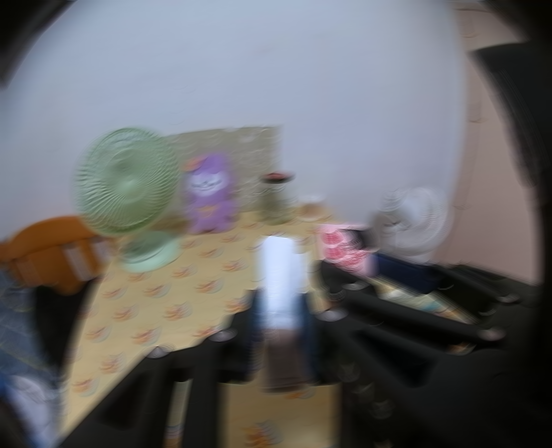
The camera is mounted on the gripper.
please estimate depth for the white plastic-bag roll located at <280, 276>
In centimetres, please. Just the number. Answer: 11.7
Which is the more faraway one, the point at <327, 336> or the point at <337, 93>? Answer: point at <337, 93>
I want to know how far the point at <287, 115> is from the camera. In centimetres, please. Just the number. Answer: 57.8
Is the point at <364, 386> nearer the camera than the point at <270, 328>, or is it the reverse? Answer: point at <364, 386>
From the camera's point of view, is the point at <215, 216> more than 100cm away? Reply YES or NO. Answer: NO
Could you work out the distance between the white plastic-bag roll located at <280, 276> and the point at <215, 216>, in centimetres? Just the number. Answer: 48.5
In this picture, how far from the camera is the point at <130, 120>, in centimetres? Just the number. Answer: 43.5
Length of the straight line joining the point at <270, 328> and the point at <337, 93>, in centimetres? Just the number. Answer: 74.8
